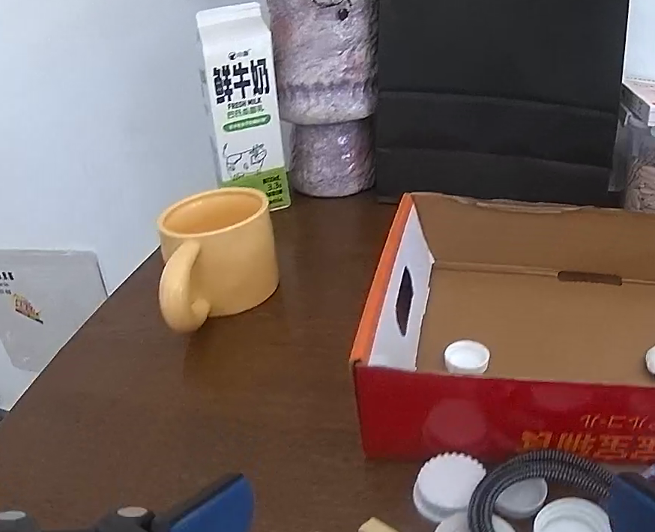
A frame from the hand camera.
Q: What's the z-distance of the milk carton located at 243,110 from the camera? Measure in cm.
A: 57.6 cm.
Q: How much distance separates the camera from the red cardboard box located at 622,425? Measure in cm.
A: 25.0 cm.
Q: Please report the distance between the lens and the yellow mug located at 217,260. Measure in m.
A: 0.431 m.
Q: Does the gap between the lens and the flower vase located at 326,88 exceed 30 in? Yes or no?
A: No.
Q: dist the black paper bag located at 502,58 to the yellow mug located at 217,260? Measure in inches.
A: 13.5 in.
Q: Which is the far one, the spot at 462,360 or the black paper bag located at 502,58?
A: The black paper bag located at 502,58.
